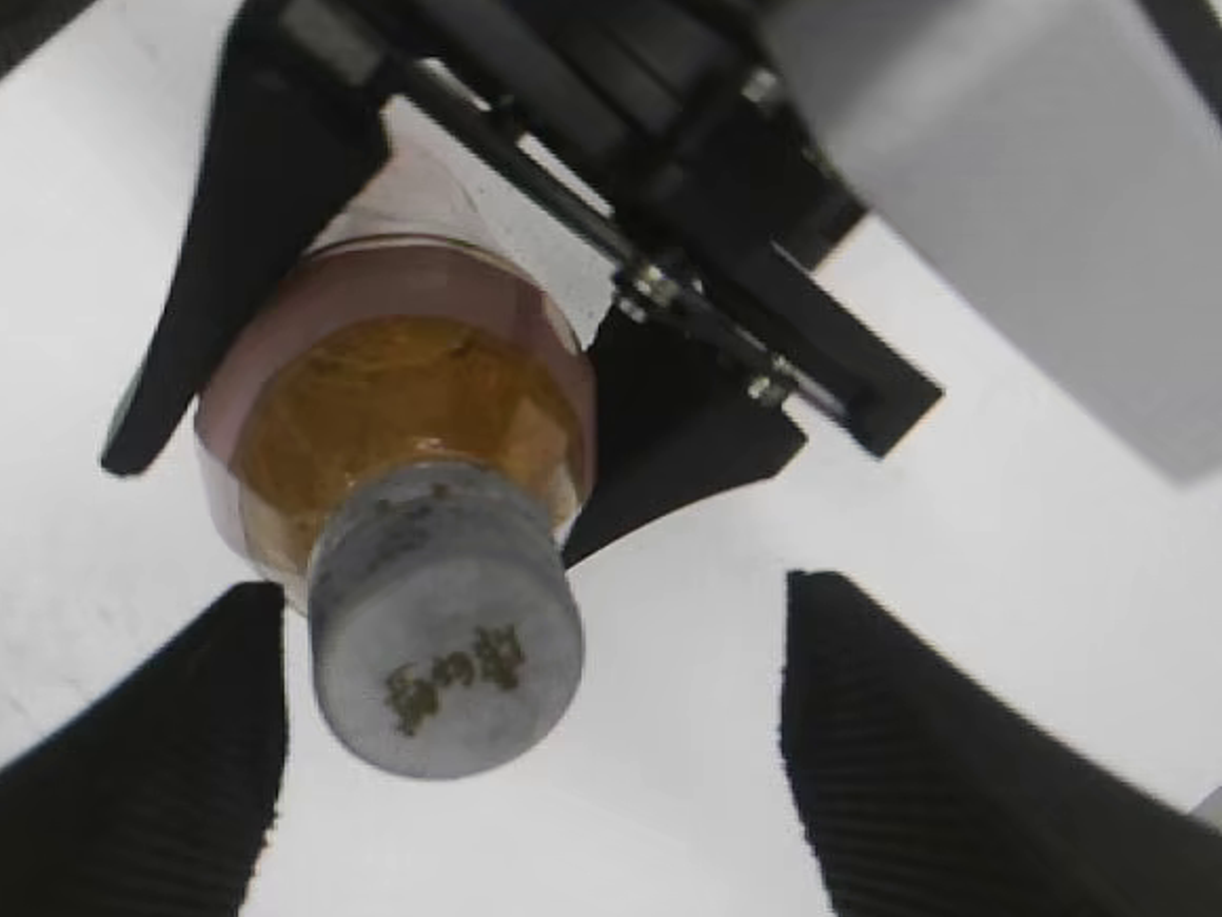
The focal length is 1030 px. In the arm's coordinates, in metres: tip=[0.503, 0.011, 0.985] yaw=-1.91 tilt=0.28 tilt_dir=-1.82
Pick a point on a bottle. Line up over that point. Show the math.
Bottle: at (395, 420)
Going straight down, the gripper lands at: (543, 660)
Offset right in the image: about -0.011 m
Offset up in the image: about 0.020 m
Image right, in the arm's axes = (cos(yaw), sin(yaw)) = (cos(-1.91), sin(-1.91)) = (-0.333, -0.943)
Image up, in the arm's axes = (-sin(yaw), cos(yaw)) = (0.943, -0.333)
Move = offset right * image right + offset up * image up = -0.011 * (-0.333, -0.943) + 0.020 * (0.943, -0.333) = (0.023, 0.004) m
Goal = tip + move = (0.503, 0.011) + (0.023, 0.004) = (0.526, 0.015) m
Distance to move = sqrt(0.023^2 + 0.004^2) = 0.023 m
Already lined up (within 0.02 m)? 0.023 >= 0.02, so no
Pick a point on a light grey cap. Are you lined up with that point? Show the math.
Light grey cap: at (443, 608)
Going straight down, the gripper lands at: (543, 660)
Offset right in the image: about -0.012 m
Offset up in the image: about 0.014 m
Image right, in the arm's axes = (cos(yaw), sin(yaw)) = (cos(-1.91), sin(-1.91)) = (-0.333, -0.943)
Image up, in the arm's axes = (-sin(yaw), cos(yaw)) = (0.943, -0.333)
Move = offset right * image right + offset up * image up = -0.012 * (-0.333, -0.943) + 0.014 * (0.943, -0.333) = (0.017, 0.007) m
Goal = tip + move = (0.503, 0.011) + (0.017, 0.007) = (0.520, 0.018) m
Distance to move = sqrt(0.017^2 + 0.007^2) = 0.018 m
Lined up (within 0.02 m)? 0.018 < 0.02, so yes
